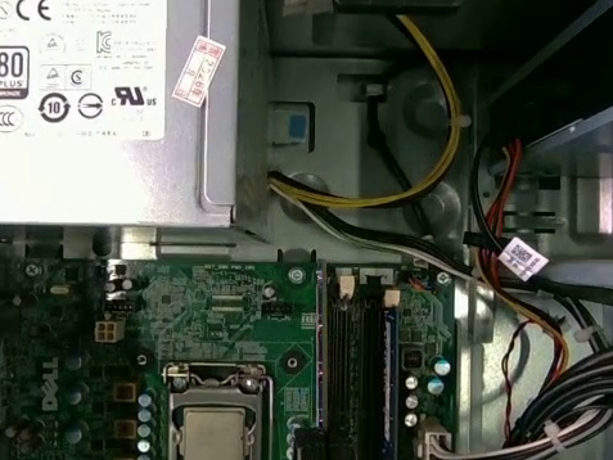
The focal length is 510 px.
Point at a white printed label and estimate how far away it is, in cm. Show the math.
Position in the image: (518, 256)
Endpoints: (506, 246), (537, 271)
Size in pixels = sqrt((537 - 506)^2 + (271 - 246)^2) = 40 px
Actual size ≈ 1.3 cm
Depth = focal length * actual size / size in pixels = 510 * 1.3 / 40 = 16.6 cm
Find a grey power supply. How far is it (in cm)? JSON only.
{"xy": [63, 70], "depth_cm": 11.3}
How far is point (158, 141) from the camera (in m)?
0.11
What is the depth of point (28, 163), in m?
0.11
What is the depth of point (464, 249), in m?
0.26
